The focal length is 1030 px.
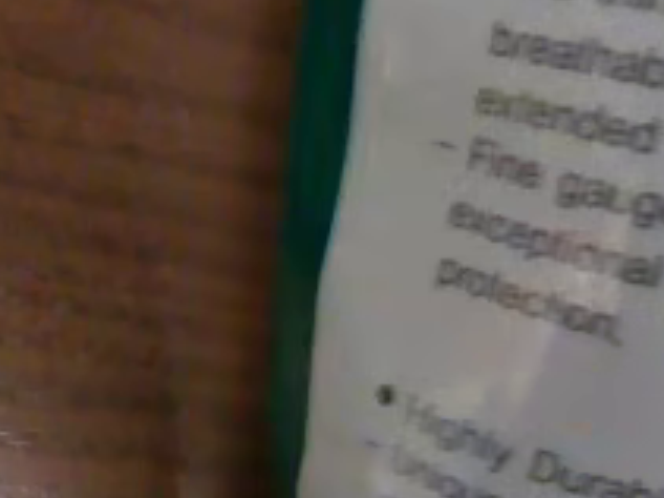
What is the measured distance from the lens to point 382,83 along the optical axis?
7.1cm

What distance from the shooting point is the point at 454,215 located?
0.071m

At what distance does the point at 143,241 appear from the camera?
3.02 inches

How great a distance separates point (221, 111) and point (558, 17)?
2.4 centimetres

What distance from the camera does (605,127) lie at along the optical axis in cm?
6.8

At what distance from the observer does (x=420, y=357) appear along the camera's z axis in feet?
0.240

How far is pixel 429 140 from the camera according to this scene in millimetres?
70

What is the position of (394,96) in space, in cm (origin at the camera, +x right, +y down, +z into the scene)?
(0.4, -1.0, 7.0)

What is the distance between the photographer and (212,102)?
7.4 cm

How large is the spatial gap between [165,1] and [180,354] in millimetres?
28

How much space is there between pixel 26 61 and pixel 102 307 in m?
0.020

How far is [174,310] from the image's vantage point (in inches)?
3.14

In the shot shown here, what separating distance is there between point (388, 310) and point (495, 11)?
2.1 cm

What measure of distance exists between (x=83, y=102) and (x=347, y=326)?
2.5 cm

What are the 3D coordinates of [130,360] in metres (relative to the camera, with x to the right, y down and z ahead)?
(-0.016, 0.009, 0.080)

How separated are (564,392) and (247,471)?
3.0 centimetres

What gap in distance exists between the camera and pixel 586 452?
7.2cm

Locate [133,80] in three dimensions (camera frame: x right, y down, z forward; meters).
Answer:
(-0.014, -0.012, 0.072)
